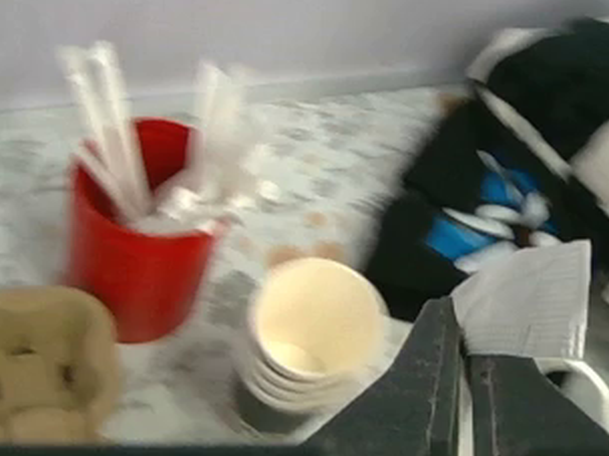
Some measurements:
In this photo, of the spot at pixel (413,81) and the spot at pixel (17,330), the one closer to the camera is the spot at pixel (17,330).
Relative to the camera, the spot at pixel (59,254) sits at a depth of 0.745 m.
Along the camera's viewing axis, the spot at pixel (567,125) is 0.812 m out.
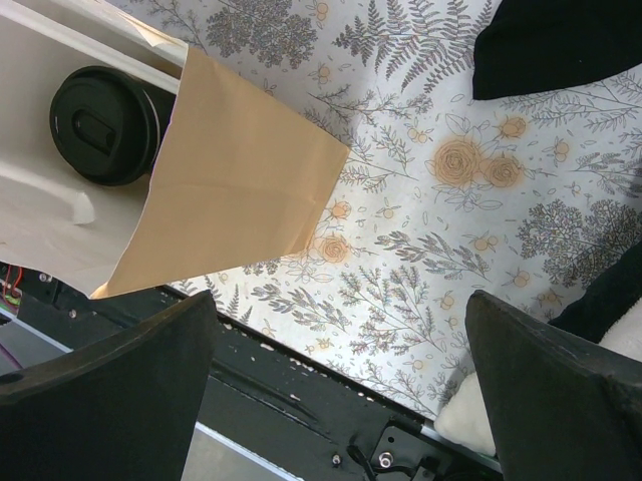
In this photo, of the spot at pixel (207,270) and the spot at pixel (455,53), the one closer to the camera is the spot at pixel (207,270).
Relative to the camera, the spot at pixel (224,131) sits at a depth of 0.206 m.
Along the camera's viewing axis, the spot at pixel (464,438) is 0.349 m out.
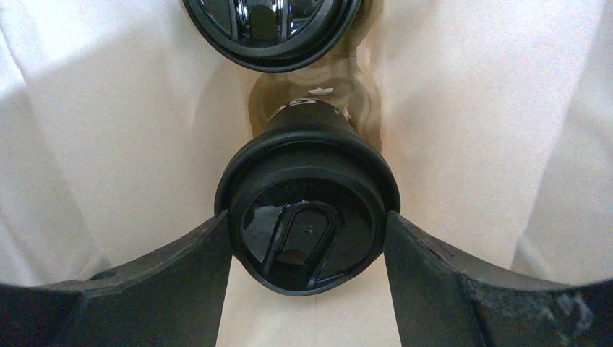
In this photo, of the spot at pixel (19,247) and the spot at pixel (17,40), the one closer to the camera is the spot at pixel (17,40).
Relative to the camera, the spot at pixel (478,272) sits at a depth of 0.073 m.
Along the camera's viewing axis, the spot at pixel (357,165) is 0.132 m out.
